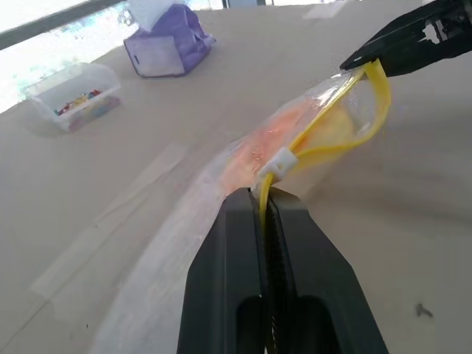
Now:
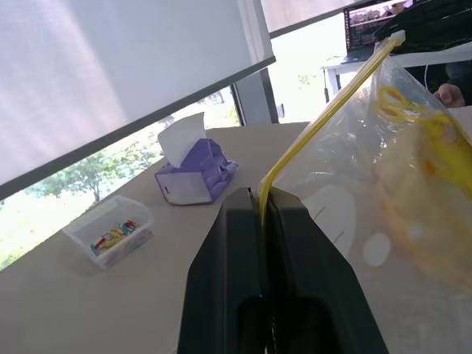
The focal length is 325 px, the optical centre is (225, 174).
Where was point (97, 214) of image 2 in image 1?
[61, 80]
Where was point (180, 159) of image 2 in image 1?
[152, 23]
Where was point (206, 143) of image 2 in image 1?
[181, 10]
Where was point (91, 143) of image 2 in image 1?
[56, 16]
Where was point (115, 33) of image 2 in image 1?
out of view
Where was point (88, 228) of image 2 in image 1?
[51, 93]
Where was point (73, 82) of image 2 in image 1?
out of view
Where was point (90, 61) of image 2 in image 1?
out of view
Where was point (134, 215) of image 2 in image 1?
[100, 83]
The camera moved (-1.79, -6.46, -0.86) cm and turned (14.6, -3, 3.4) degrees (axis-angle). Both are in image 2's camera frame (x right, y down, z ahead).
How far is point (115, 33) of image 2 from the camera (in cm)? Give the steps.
Same point in image 1: out of view, so can't triangulate
Depth ≈ 84.1 cm
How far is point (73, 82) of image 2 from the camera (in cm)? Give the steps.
Same point in image 1: out of view, so can't triangulate
Depth ≈ 77.9 cm
